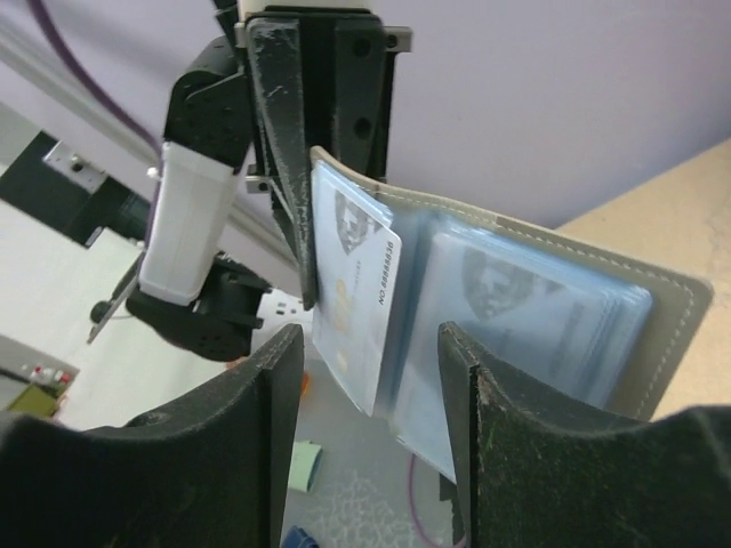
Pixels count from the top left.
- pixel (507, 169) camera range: 66.6 cm
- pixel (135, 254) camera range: 280.4 cm
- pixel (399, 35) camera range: 20.1 cm
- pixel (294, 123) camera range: 19.4 cm
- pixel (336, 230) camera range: 17.7 cm
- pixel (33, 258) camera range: 242.9 cm
